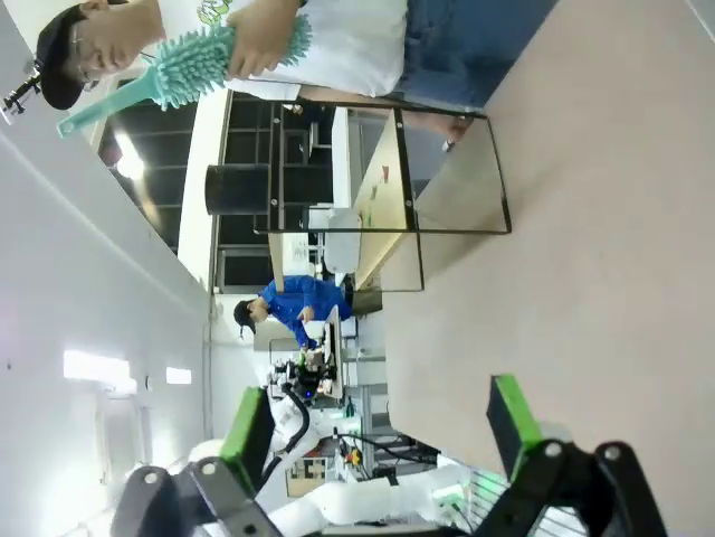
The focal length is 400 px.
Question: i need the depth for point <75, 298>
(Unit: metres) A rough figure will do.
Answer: Around 2.3 meters.

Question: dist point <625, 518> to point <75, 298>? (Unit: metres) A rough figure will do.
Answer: Around 3.0 meters.

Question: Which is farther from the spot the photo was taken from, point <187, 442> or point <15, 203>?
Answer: Point <187, 442>.

